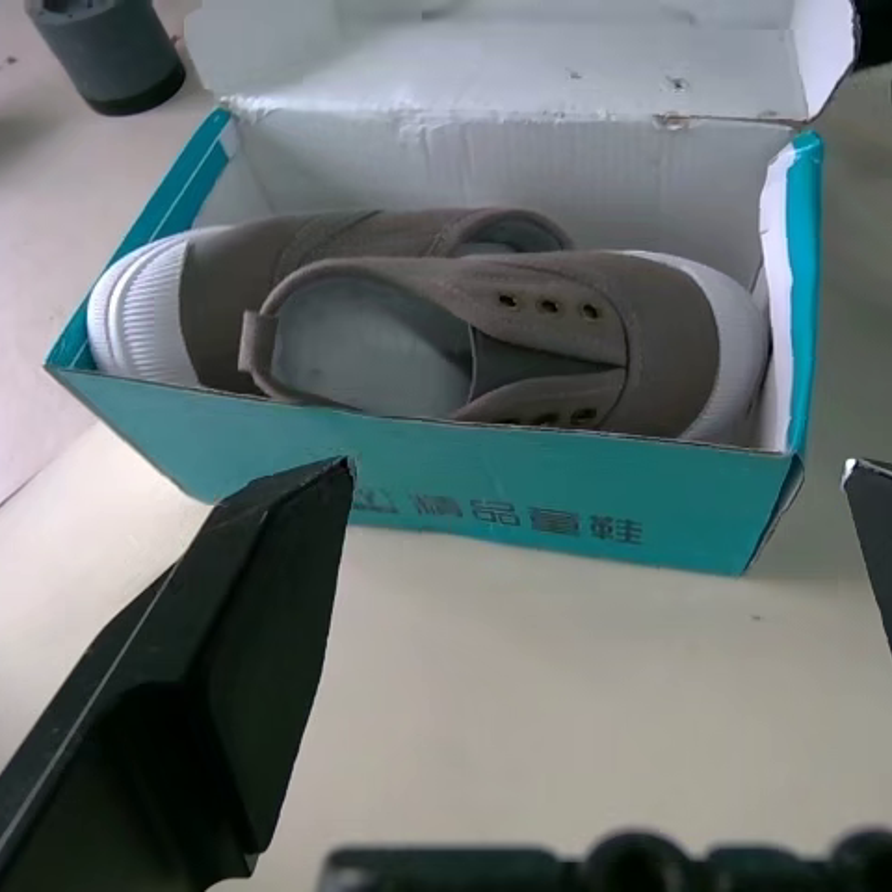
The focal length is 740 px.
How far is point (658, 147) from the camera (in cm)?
24.1
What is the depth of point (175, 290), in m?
0.202
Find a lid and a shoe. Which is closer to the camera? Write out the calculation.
Lid: pixel (733, 60), depth ≈ 24.5 cm
Shoe: pixel (166, 307), depth ≈ 20.1 cm
Depths: 20.1 < 24.5
Answer: shoe
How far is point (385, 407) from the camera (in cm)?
20.2
